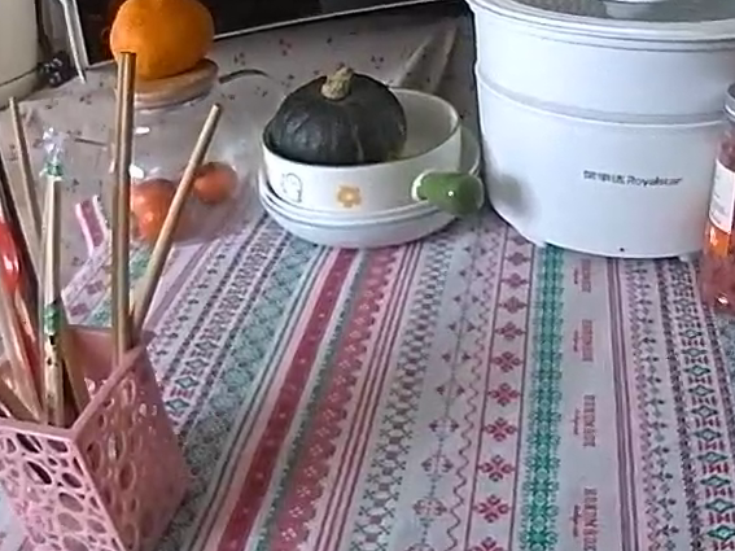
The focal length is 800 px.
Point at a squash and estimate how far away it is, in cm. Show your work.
Pixel: (346, 118)
Edges: (274, 116), (405, 116)
Apparent size = 405 - 274 = 131 px
True size ~ 9.6 cm
Depth = focal length * true size / apparent size = 800 * 9.6 / 131 = 58.6 cm
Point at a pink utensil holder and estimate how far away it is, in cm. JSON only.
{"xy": [95, 493], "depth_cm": 32.4}
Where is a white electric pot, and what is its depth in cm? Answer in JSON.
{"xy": [606, 78], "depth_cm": 46.2}
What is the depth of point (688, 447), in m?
0.418
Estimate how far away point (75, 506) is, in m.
0.336
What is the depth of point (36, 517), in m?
0.352
